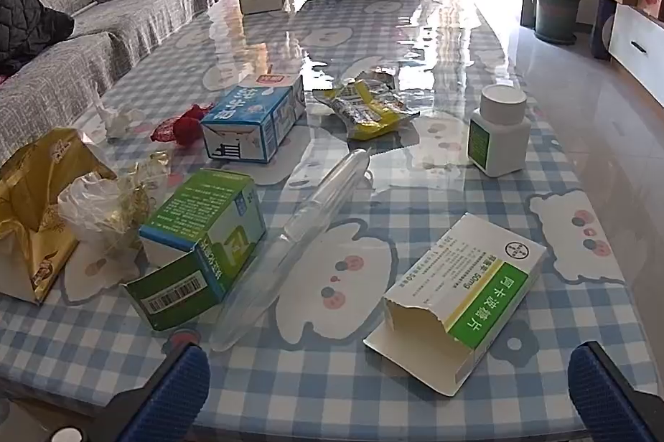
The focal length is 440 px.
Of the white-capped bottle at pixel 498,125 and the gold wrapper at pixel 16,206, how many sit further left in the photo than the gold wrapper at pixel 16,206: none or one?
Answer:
none
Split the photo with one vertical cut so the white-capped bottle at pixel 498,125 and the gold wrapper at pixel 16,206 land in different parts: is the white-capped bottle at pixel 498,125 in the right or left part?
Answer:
right
